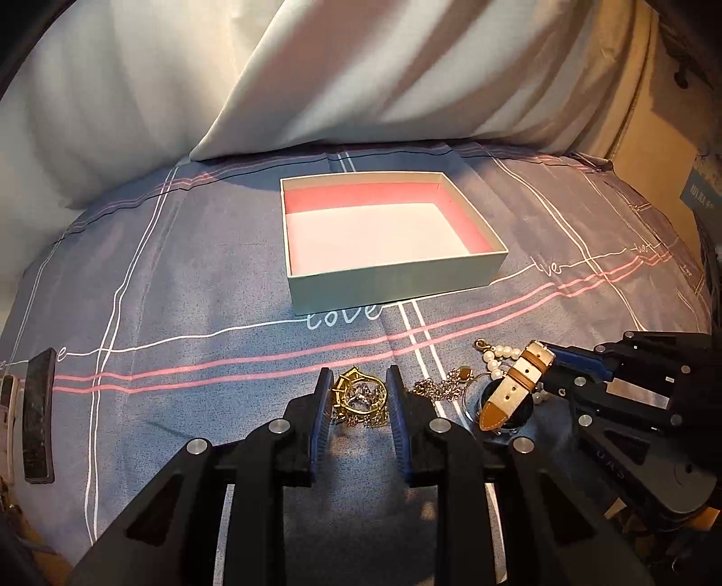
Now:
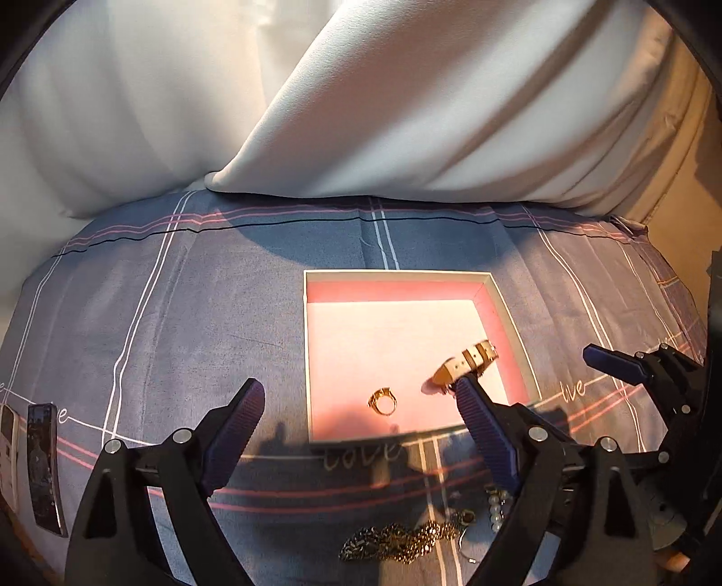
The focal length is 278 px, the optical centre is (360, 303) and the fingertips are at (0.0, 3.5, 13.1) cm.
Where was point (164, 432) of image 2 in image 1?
[158, 330]
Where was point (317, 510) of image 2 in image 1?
[304, 369]
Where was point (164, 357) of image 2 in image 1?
[162, 273]
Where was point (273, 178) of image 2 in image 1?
[250, 131]
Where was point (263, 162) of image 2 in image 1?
[242, 115]
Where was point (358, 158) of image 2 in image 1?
[320, 100]
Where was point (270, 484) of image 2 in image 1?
[259, 349]
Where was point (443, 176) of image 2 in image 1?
[391, 107]
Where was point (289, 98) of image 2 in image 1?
[264, 49]
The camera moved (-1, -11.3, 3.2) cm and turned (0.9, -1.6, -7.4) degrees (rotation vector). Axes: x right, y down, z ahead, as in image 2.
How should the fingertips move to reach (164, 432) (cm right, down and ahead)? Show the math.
Same point in image 1: (158, 330)
Lens distortion: too large to triangulate
Depth by eye ~ 18.5 cm
Right of the camera ~ -17.7 cm
Down from the camera ~ 11.6 cm
Offset = (right, down, depth) - fingertips = (-17.7, 11.6, 18.5) - (0.0, 3.5, 13.1) = (-17.7, 8.1, 5.4) cm
Between the fingers? no
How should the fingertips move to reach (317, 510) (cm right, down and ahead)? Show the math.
Same point in image 1: (304, 369)
Lens distortion: too large to triangulate
Depth by eye ~ 16.9 cm
Right of the camera ~ -3.3 cm
Down from the camera ~ 16.0 cm
Offset = (right, down, depth) - fingertips = (-3.3, 16.0, 16.9) - (0.0, 3.5, 13.1) = (-3.3, 12.5, 3.8) cm
Between the fingers? no
